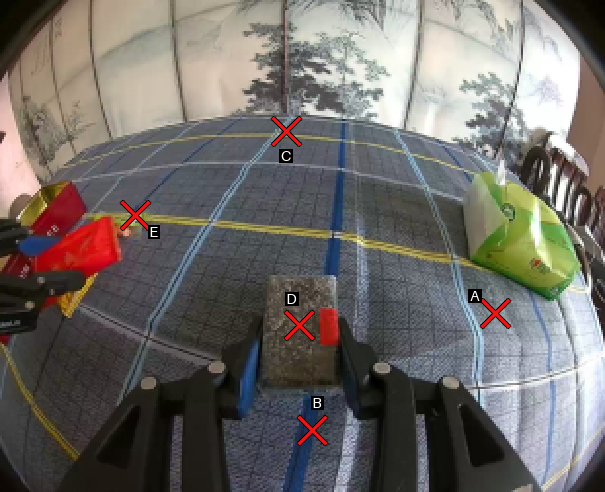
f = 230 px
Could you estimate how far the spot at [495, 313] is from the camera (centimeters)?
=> I'd say 12.7 centimeters.
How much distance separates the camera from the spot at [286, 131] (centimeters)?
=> I'd estimate 33.5 centimeters.
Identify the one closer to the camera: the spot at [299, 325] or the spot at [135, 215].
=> Pretty sure it's the spot at [299, 325].
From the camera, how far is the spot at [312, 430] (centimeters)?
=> Close to 9.0 centimeters.
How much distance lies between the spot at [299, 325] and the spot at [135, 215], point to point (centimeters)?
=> Just about 20.9 centimeters.
